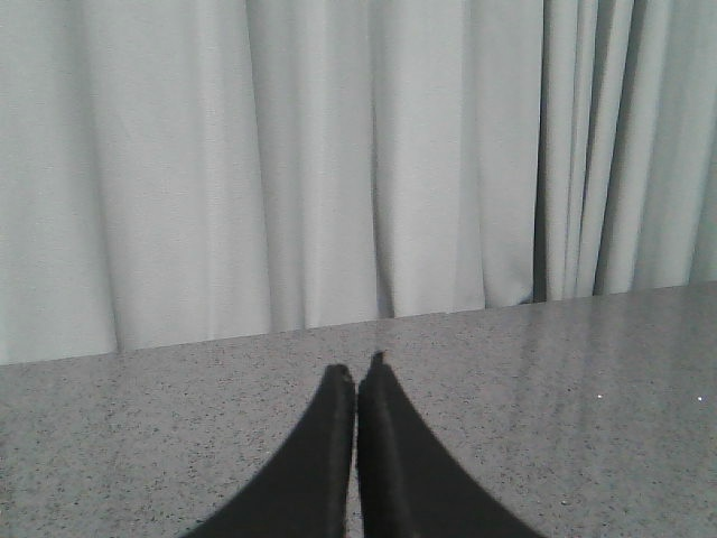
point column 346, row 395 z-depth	97 mm
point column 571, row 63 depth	699 mm
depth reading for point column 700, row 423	472 mm
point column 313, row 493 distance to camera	69 mm
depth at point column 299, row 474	74 mm
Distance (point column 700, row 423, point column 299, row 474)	511 mm
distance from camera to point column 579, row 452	424 mm
